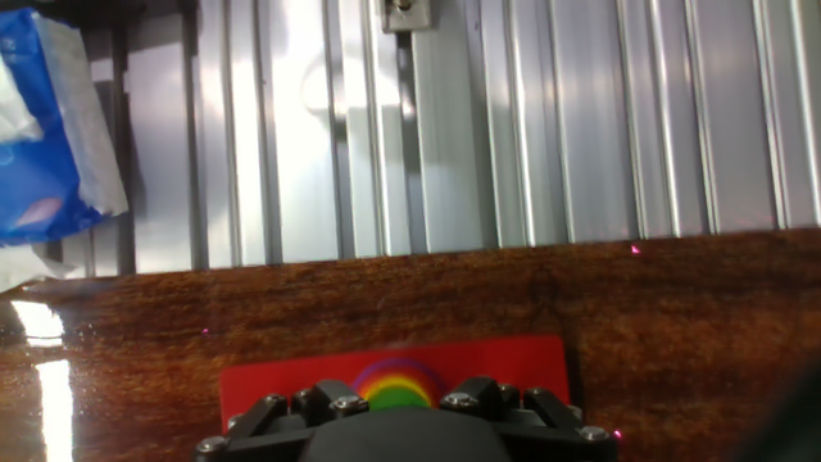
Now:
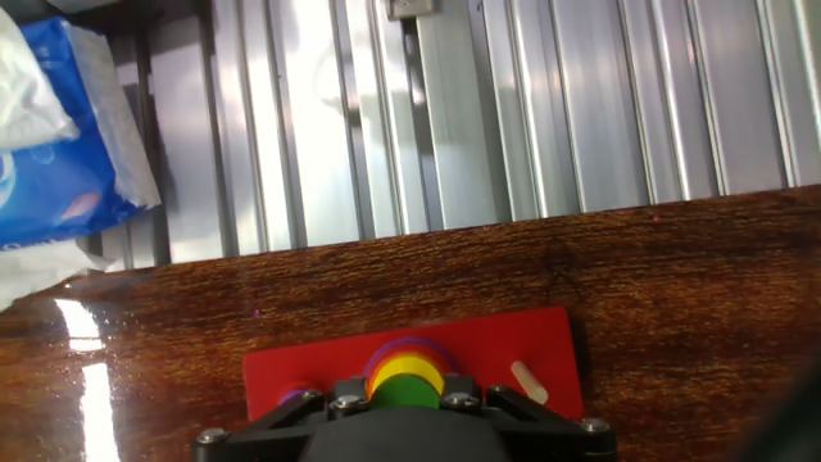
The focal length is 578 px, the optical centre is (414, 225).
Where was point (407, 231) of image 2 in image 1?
[389, 252]
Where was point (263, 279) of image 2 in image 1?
[233, 294]
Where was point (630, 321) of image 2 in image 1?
[614, 355]
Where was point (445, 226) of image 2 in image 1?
[429, 249]
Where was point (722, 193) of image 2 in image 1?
[713, 228]
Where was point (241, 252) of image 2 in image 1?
[211, 265]
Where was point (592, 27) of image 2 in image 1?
[588, 51]
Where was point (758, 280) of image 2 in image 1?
[745, 319]
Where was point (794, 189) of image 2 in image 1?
[785, 230]
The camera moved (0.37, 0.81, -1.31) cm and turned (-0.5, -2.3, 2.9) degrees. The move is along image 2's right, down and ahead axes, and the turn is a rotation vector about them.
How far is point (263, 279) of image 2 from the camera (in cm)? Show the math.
Same point in image 1: (233, 294)
Lens distortion: small
Without the rotation = (233, 294) rotated by (0.5, 2.3, -2.9) degrees = (262, 296)
Disparity in y = 296 − 279 = 17 px
Pixels from centre = 296 − 225 = 71 px
Depth = (focal length × move down − pixels from centre × move ahead) ÷ disparity = (578 × 0.81 − 71 × (-1.31)) ÷ 17 = (468.18 − (-93.01)) ÷ 17 = 561.19 ÷ 17 = 33.0 cm
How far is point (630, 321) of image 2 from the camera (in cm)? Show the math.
Same point in image 1: (614, 355)
Lens distortion: small
Without the rotation = (614, 355) rotated by (0.5, 2.3, -2.9) degrees = (646, 341)
Disparity in y = 341 − 321 = 20 px
Pixels from centre = 341 − 225 = 116 px
Depth = (focal length × move down − pixels from centre × move ahead) ÷ disparity = (578 × 0.81 − 116 × (-1.31)) ÷ 20 = (468.18 − (-151.96)) ÷ 20 = 620.14 ÷ 20 = 31.0 cm
